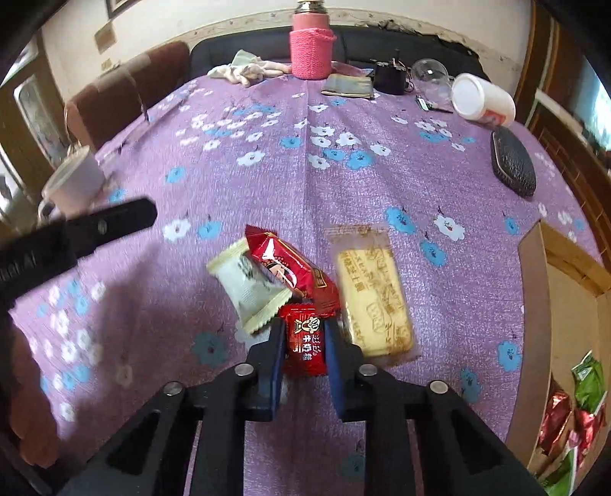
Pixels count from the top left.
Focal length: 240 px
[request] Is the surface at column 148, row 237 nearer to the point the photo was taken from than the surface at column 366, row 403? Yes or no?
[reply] No
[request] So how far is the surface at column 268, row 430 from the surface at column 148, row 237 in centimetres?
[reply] The distance is about 17.6 centimeters.
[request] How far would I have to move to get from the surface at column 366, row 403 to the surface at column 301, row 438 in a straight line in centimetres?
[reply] It comes to 6.1 centimeters.
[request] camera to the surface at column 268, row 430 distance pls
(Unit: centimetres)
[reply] The surface at column 268, row 430 sits about 10.1 centimeters away.
